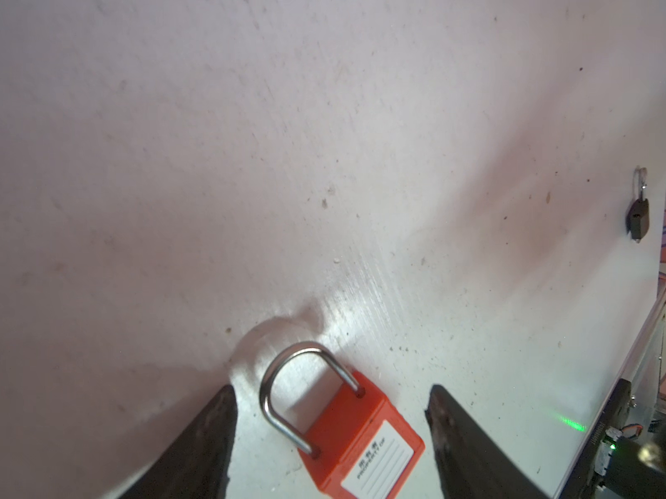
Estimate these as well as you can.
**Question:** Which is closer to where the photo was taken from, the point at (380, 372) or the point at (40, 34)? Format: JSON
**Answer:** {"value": "point at (40, 34)"}

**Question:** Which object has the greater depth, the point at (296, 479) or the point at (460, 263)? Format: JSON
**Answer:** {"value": "point at (460, 263)"}

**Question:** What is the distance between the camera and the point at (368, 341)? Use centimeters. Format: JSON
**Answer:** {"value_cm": 12.9}

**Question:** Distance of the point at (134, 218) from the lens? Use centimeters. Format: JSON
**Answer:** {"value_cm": 7.5}

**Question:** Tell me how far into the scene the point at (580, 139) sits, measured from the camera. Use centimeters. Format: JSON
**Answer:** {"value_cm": 21.4}

